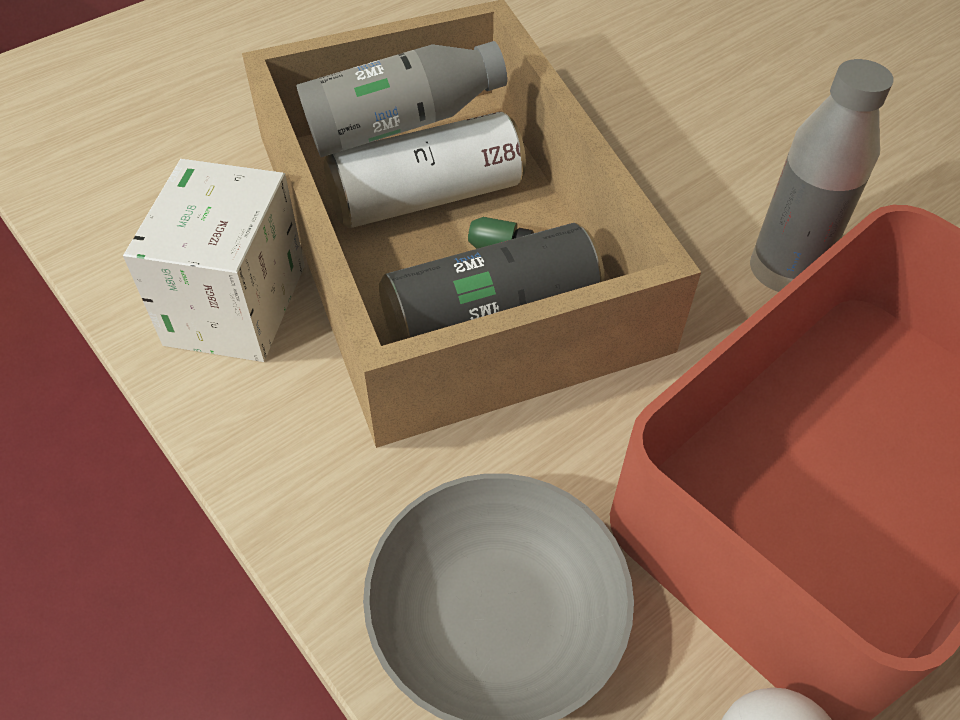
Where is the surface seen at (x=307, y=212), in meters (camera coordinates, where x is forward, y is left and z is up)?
(0.537, 0.103, 0.088)

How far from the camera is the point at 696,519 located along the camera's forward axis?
1.348 feet

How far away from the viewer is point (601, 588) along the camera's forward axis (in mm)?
456

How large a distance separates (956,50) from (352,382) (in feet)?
1.993

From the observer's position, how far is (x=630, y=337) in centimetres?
53.6

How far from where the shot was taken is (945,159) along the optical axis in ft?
2.251

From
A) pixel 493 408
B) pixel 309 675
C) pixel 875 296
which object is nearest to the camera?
pixel 493 408

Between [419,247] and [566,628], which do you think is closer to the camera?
[566,628]

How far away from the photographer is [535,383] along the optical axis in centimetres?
53.6

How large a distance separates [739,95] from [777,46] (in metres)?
0.083

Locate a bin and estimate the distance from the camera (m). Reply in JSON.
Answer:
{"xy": [819, 472], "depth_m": 0.515}

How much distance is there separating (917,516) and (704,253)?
0.222 meters

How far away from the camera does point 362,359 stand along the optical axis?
47.0cm

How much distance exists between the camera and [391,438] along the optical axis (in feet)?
1.717

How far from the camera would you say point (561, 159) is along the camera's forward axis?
2.052 ft

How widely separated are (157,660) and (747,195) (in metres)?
1.053

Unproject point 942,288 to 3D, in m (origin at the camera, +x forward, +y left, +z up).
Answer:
(0.547, -0.283, 0.044)

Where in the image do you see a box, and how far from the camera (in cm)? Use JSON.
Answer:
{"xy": [218, 259], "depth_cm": 50.1}

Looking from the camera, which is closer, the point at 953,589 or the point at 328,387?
the point at 953,589
